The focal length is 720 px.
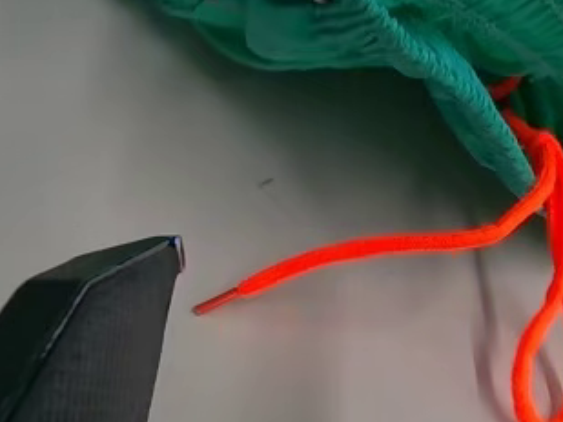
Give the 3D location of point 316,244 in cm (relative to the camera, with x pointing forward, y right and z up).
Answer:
(19.9, 1.0, -0.9)

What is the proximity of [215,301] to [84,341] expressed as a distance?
104mm

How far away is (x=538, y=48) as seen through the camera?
173 millimetres

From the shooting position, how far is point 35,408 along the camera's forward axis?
2.52 inches

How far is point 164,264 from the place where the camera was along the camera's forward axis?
0.099 m

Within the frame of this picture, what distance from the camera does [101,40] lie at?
235 mm

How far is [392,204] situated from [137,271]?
0.448 feet

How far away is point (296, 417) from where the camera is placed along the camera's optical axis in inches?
6.40

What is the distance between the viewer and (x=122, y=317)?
83 millimetres

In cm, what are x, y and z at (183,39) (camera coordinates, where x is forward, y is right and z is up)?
(24.3, -3.2, 5.7)

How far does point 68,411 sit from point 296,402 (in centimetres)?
10.2

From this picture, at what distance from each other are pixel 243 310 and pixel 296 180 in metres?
0.049

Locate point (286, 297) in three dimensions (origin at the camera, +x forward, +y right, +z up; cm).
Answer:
(18.5, 0.2, -2.2)

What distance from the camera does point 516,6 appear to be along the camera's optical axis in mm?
160

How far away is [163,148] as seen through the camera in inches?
8.27

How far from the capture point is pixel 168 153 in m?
0.209

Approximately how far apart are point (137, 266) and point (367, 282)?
0.112m
